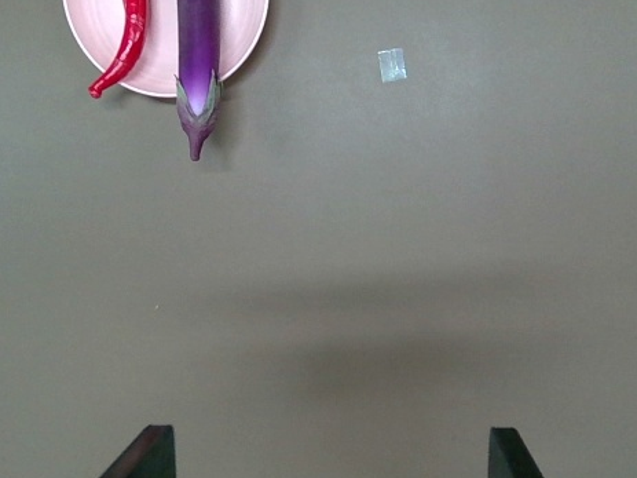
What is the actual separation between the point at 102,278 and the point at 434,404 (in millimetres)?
377

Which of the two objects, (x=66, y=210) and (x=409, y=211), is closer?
(x=409, y=211)

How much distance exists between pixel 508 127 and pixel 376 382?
0.296 m

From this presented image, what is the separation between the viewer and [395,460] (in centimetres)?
57.3

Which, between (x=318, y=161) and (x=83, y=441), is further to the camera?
(x=83, y=441)

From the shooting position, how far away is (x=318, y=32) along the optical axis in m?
0.524

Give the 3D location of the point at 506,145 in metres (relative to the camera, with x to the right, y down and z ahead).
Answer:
(0.187, -0.093, 0.514)

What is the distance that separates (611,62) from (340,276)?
0.340 m

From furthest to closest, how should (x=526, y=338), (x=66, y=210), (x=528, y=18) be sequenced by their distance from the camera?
(x=66, y=210)
(x=526, y=338)
(x=528, y=18)

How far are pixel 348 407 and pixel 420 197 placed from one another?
0.236 metres

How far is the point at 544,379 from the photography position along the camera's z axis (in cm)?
54.0

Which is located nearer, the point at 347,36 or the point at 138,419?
the point at 347,36

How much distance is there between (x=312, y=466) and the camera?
586 millimetres

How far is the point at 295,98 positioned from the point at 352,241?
0.508ft

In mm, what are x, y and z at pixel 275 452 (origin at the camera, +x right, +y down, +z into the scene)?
(-46, 233, 590)

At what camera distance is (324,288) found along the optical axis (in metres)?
0.558

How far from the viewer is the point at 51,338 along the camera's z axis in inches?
23.81

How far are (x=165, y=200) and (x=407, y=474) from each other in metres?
0.391

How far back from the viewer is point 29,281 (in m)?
0.599

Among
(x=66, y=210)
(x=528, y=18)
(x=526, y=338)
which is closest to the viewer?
(x=528, y=18)

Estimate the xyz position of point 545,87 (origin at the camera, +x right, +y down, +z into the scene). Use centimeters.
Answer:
(22.2, -14.8, 50.1)

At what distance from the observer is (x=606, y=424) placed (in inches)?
21.17

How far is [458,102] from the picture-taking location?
20.26 inches
